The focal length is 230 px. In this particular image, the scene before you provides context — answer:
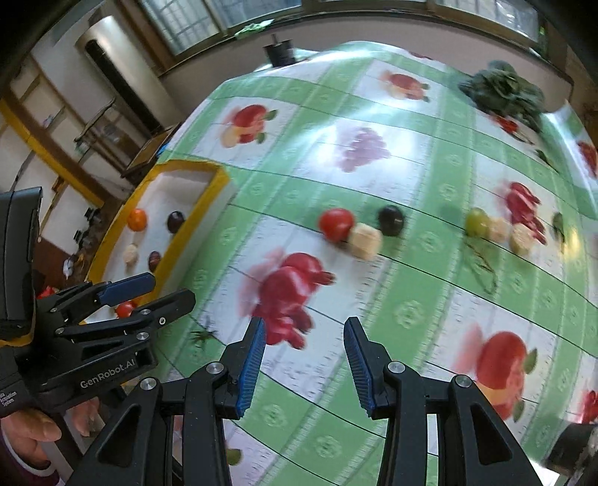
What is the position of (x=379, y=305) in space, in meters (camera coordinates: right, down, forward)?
(0.064, 0.033, 0.178)

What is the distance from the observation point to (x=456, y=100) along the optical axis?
10.05 inches

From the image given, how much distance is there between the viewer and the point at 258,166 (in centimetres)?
29.0

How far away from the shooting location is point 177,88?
1218 mm

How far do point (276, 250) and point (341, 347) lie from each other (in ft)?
0.363

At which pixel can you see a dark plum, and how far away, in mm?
[391,221], 183 mm

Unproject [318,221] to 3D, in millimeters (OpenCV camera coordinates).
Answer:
(17, -44, 226)

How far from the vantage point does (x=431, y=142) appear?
0.230 metres

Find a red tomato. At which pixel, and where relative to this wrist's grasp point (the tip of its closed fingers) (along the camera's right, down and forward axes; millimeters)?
(336, 223), offset (30, -72, 63)

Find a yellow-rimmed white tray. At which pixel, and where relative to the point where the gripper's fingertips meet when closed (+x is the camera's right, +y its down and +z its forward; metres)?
[221,183], offset (-0.094, -0.132, 0.117)

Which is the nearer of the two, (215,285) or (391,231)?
(391,231)

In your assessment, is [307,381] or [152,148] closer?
[307,381]

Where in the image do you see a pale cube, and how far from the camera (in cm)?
[365,240], 17.6 cm

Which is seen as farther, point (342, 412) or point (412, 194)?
point (412, 194)

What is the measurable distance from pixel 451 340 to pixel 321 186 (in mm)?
199

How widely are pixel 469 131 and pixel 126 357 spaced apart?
0.429 metres

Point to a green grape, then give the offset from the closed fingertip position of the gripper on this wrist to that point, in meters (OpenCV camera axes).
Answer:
(477, 221), offset (0.156, -0.075, 0.029)

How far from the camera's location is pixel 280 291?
0.677ft

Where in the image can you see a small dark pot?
[279, 52]

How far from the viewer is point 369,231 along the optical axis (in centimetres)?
17.9

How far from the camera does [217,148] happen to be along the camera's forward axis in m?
0.312

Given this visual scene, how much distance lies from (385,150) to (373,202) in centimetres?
8.6

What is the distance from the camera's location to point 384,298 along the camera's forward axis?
0.179m
